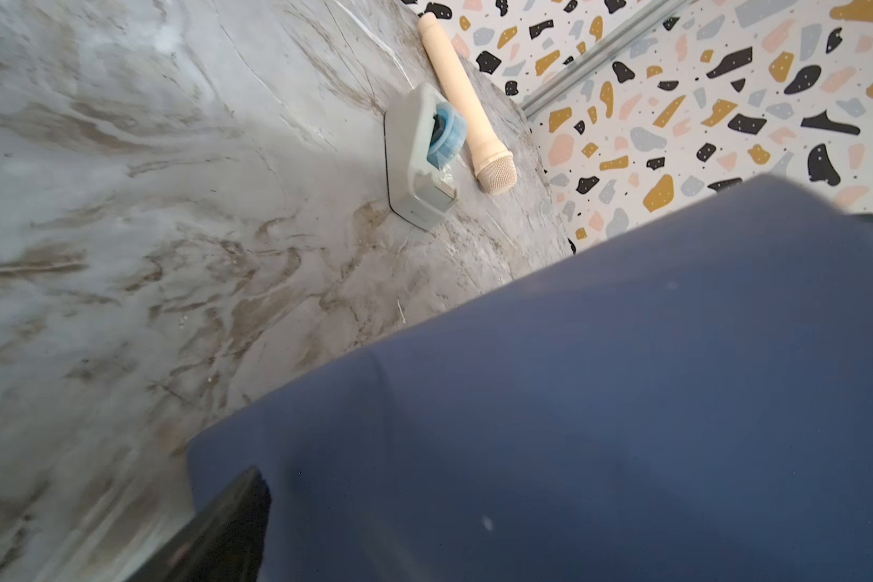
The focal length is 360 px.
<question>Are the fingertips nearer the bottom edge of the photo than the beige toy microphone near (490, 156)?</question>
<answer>yes</answer>
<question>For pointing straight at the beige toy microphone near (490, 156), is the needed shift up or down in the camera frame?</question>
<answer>up</answer>
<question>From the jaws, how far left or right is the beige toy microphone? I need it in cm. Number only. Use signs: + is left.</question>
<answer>-8.8</answer>
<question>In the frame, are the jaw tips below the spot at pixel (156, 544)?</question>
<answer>no</answer>
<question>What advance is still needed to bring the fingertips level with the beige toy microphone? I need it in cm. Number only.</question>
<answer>38.3</answer>
